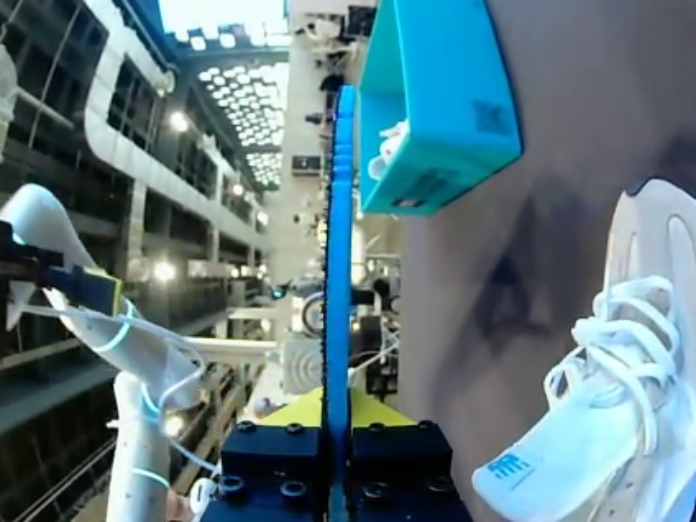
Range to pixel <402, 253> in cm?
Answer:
Approx. 89.9cm
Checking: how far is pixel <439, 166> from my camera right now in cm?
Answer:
Approx. 41.6cm
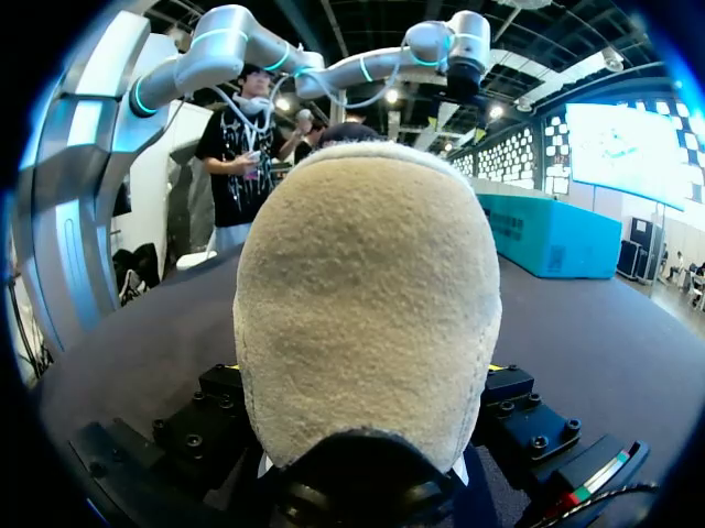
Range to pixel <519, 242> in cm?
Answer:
Approx. 39.4cm
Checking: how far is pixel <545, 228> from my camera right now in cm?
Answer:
Approx. 30.9cm
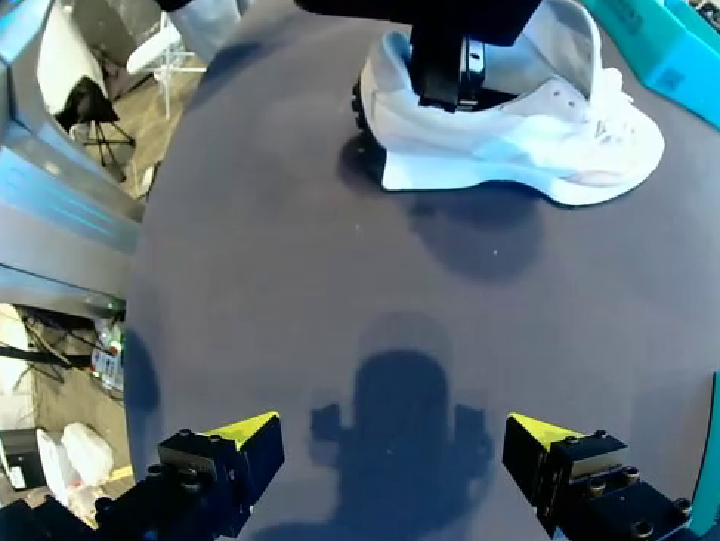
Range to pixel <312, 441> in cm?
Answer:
Approx. 20.8cm
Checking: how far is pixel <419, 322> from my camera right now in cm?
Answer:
Approx. 21.9cm
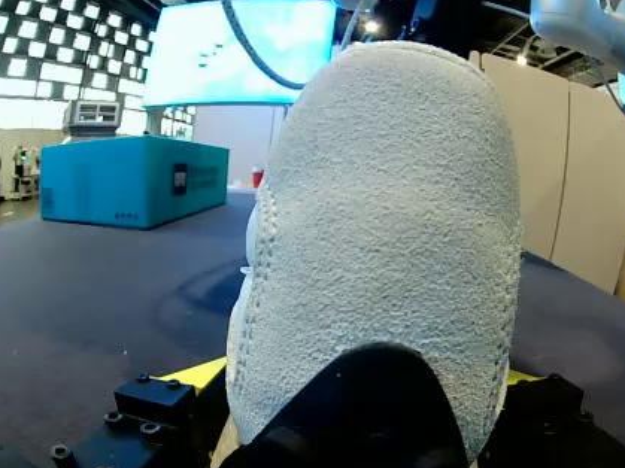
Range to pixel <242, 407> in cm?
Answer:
Approx. 7.6cm
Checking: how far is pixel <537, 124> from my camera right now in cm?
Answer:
Approx. 180.8cm
